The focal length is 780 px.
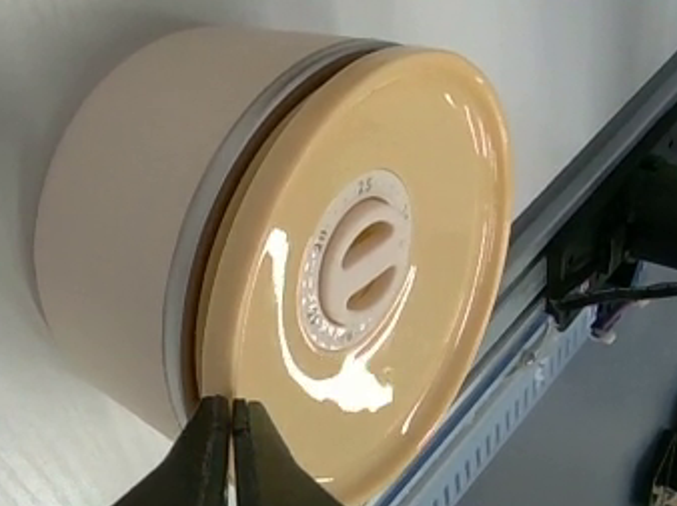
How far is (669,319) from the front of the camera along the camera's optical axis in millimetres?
741

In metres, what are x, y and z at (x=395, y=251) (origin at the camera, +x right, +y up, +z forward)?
(0.013, 0.000, 0.189)

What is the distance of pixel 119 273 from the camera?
0.542 feet

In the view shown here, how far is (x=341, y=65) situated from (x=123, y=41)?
0.067m

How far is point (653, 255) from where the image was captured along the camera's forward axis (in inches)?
20.09

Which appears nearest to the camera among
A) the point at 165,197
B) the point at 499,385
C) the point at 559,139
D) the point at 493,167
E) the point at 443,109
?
the point at 165,197

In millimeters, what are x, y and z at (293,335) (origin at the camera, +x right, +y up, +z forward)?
(-10, -18, 166)

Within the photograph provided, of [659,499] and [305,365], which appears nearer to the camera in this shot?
[305,365]

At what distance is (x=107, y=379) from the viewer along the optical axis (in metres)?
0.184

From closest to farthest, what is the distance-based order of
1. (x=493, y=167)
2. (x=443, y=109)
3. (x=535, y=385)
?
(x=443, y=109), (x=493, y=167), (x=535, y=385)

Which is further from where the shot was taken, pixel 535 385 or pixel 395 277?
pixel 535 385

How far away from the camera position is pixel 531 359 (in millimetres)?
486

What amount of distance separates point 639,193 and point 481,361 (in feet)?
0.525

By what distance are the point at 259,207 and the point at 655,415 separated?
76.6 cm

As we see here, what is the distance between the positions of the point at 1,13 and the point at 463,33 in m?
0.204

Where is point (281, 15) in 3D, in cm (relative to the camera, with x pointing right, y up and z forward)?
(-1.8, 7.2, 24.3)

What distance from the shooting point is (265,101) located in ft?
0.517

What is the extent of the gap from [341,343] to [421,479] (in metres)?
0.259

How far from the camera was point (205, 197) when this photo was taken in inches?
5.97

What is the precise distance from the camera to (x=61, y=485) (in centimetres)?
22.1

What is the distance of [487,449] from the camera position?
18.87 inches

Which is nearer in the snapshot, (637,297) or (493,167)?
(493,167)

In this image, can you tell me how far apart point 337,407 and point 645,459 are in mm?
755
